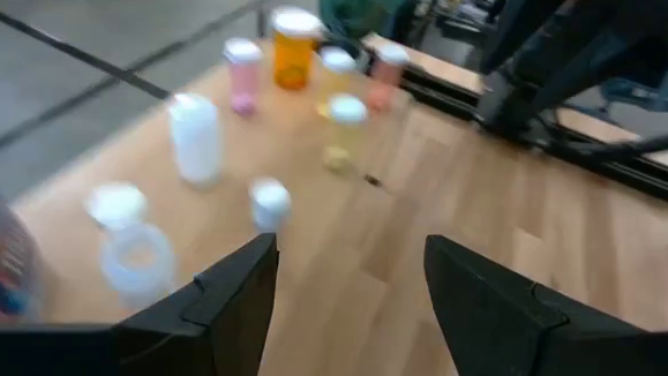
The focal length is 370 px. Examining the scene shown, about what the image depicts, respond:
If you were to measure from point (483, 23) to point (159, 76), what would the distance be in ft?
7.019

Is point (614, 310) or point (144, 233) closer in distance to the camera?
point (144, 233)

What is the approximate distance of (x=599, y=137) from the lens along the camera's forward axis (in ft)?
2.064

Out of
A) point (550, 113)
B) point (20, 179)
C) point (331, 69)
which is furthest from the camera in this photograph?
point (20, 179)

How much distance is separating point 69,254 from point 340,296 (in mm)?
260

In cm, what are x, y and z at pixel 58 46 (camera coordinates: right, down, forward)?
(-154.9, -79.4, 203.4)

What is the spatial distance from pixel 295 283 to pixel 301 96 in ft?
0.697

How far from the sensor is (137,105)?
1.819 metres

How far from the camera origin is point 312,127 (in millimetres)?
355

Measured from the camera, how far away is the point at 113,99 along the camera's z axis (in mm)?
1811

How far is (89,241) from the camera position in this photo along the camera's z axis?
23.6 centimetres

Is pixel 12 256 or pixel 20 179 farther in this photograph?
pixel 20 179

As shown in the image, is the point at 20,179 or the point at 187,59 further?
the point at 187,59

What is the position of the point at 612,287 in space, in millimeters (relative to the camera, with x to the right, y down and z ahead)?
(354, 127, 481)

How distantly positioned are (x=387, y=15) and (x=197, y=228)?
1.423ft

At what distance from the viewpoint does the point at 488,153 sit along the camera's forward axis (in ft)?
2.055

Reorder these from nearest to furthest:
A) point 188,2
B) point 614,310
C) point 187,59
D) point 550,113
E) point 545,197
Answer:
point 614,310, point 545,197, point 550,113, point 187,59, point 188,2

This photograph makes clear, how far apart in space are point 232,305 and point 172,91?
210.9 centimetres

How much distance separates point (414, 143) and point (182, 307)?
577mm

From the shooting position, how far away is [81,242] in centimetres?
23.4

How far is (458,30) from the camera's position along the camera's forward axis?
2562 mm

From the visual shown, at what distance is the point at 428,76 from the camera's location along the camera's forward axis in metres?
0.725

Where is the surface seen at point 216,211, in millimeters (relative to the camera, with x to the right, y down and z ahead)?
(-86, 17, 271)
